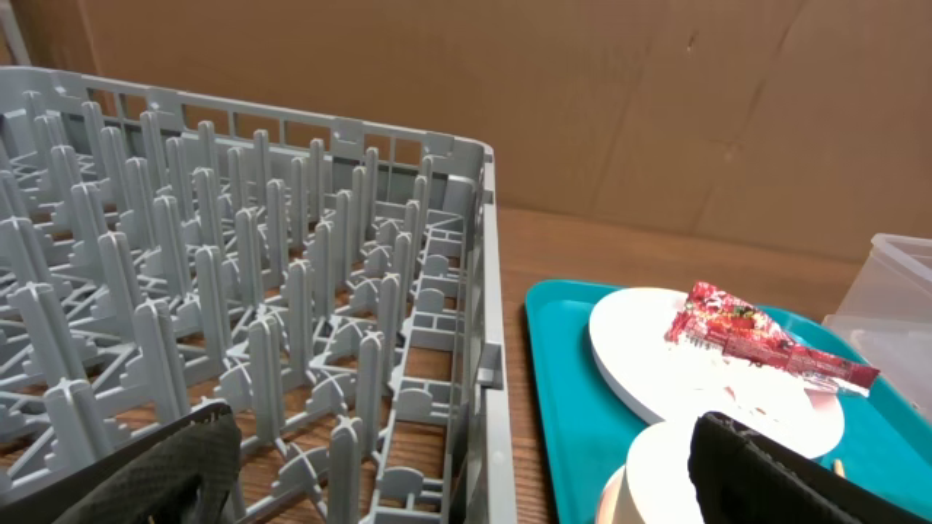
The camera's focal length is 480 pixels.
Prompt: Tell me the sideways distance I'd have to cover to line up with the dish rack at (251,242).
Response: Left: 5.7in.

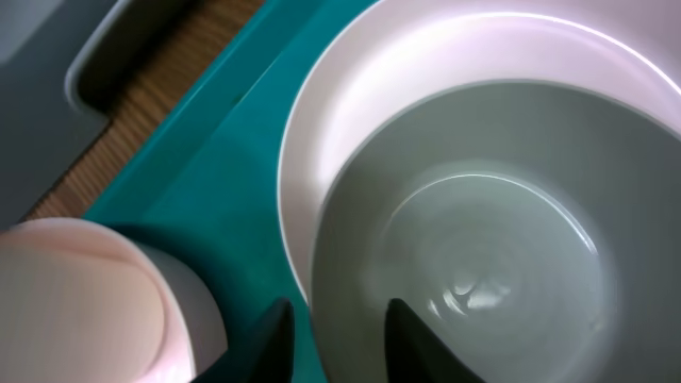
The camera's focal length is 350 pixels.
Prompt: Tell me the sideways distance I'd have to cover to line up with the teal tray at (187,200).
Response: Left: 2.9in.

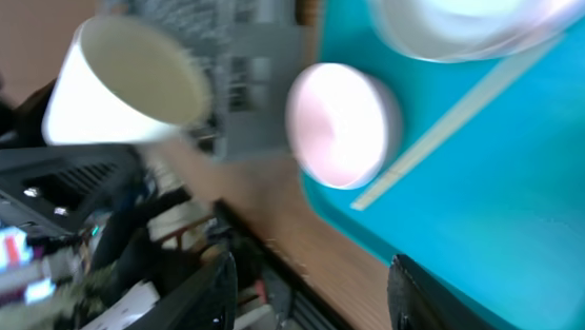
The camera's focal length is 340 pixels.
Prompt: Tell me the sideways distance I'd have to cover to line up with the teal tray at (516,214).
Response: Right: 6.2in.

